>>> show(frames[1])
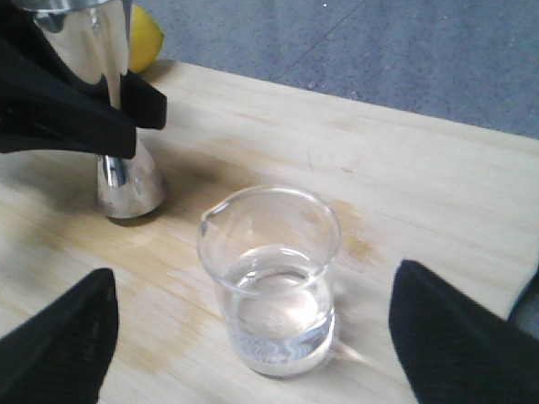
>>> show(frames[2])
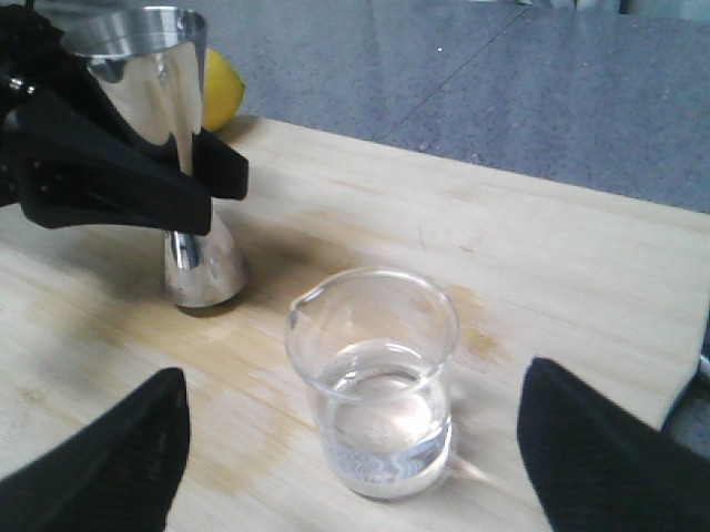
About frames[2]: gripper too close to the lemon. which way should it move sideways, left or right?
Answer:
Right.
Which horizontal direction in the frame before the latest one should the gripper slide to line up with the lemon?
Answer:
Left.
